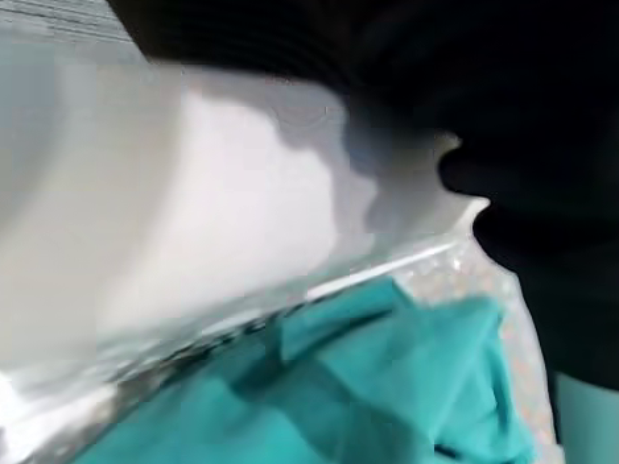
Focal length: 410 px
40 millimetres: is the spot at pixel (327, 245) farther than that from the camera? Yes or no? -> yes
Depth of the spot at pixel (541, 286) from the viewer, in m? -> around 0.055 metres
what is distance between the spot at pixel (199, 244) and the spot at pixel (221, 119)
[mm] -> around 19 millimetres
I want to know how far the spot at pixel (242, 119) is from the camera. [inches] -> around 2.5 inches
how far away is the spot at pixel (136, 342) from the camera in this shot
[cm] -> around 7.3 centimetres
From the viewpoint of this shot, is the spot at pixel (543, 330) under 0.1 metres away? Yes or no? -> yes
